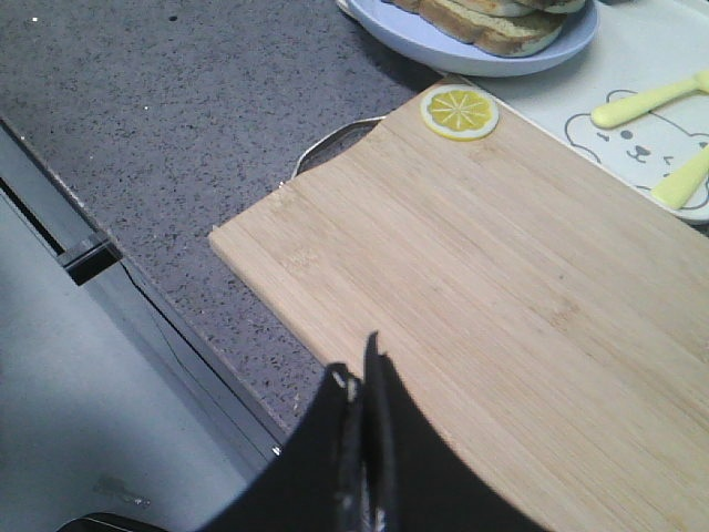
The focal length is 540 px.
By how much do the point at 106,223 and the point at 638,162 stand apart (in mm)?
383

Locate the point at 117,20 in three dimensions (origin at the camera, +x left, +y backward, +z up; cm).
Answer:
(20.3, -48.1, 20.3)

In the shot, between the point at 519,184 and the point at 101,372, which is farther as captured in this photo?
the point at 101,372

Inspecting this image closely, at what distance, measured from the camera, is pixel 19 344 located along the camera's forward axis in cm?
121.4

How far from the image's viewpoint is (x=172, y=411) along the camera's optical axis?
1.154m

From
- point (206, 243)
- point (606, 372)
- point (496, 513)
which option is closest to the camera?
point (496, 513)

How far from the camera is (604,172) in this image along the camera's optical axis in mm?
388

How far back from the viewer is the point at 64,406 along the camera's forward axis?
1.146 m

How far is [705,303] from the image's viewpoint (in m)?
0.330

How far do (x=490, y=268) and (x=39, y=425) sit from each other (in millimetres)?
1119

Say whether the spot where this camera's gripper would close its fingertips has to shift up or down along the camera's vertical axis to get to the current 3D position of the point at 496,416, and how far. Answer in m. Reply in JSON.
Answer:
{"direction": "down", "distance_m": 0.053}

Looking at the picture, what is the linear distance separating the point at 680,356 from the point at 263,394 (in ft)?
0.772

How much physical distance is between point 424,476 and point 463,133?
355 mm

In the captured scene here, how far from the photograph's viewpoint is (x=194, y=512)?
1.046 meters

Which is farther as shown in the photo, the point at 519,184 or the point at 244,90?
the point at 244,90

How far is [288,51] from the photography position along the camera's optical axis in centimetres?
46.9

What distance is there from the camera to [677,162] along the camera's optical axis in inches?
16.33

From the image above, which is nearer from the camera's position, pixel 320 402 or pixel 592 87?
pixel 320 402

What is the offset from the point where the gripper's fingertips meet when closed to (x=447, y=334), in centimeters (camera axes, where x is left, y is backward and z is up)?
(-5.2, -19.7, -1.4)

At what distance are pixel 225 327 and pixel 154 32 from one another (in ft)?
0.960

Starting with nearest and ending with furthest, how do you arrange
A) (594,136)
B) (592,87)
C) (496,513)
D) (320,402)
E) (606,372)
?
(496,513) → (320,402) → (606,372) → (594,136) → (592,87)

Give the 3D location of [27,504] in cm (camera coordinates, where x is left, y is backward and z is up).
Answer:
(61.4, -104.1, -47.7)

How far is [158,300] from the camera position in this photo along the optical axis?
34.8cm

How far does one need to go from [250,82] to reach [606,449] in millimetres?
358

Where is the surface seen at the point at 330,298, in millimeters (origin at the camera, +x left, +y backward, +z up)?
(12, -323, -27)

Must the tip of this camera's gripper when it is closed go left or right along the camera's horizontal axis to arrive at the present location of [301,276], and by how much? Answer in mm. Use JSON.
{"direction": "left", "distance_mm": 33}

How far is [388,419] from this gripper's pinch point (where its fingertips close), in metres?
0.030
